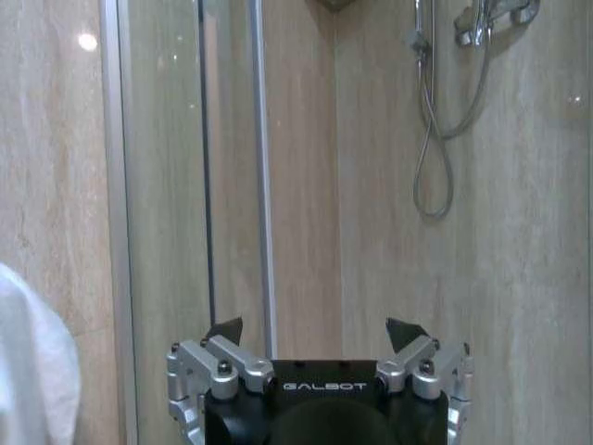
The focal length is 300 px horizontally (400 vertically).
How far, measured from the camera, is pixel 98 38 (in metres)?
0.679

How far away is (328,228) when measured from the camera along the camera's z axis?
4.120ft

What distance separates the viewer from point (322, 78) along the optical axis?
1.236 meters

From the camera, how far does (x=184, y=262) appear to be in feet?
2.662

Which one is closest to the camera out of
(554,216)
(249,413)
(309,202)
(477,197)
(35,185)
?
(249,413)

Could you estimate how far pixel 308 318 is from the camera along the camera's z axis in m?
1.167

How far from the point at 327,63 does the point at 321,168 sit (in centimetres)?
33.2

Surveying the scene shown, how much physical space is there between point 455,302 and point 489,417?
275 mm

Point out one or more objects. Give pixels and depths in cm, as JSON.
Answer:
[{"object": "shower hose", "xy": [431, 120], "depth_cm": 102.6}]

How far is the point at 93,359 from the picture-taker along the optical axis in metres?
0.664

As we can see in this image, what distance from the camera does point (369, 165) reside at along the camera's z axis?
3.921ft

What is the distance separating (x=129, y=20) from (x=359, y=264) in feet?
3.149

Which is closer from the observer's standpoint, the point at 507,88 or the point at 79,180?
the point at 79,180

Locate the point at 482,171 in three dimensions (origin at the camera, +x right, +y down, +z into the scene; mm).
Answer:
(561, -124, 929)

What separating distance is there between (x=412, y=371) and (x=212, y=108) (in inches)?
16.29

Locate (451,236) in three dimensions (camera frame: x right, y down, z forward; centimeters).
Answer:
(49.8, 2.8, 99.3)

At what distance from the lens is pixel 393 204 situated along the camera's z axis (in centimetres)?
112.7

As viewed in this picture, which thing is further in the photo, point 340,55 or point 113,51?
point 340,55
